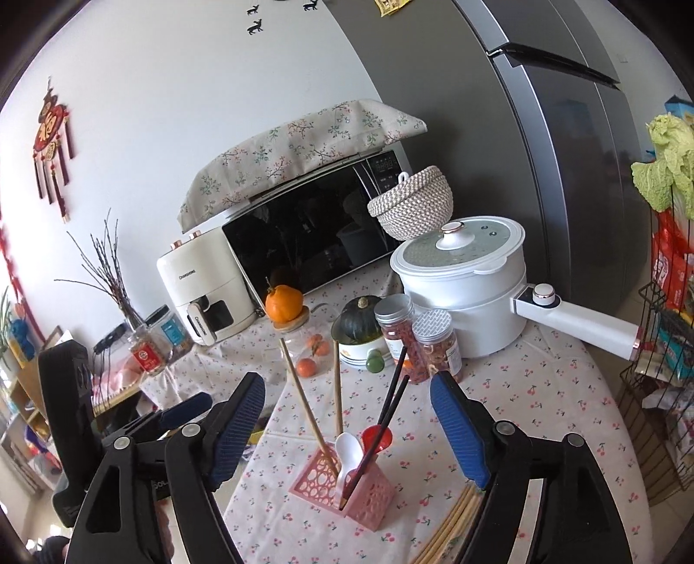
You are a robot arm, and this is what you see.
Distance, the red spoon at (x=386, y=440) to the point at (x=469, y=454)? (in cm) Around 14.9 cm.
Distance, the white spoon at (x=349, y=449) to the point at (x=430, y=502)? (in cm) Around 13.6 cm.
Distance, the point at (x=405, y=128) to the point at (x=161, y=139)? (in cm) Around 83.4 cm.
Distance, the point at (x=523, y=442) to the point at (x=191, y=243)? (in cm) Around 72.4 cm.
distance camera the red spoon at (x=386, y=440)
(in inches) Somewhere near 8.1 in.
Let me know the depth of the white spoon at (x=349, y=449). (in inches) I'd say 9.3 in.
